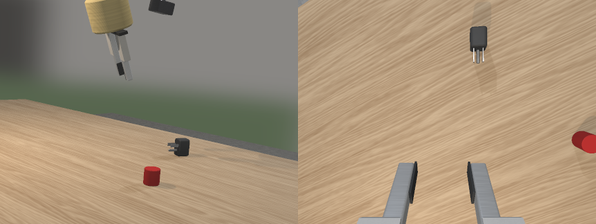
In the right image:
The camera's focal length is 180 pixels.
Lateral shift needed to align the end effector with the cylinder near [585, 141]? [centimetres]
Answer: Estimate: 19.2 centimetres to the right.
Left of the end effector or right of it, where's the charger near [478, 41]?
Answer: It's right for the charger near [478, 41].
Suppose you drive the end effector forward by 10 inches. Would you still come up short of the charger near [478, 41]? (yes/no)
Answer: no
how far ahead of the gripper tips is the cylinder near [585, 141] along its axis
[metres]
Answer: 0.095 metres.
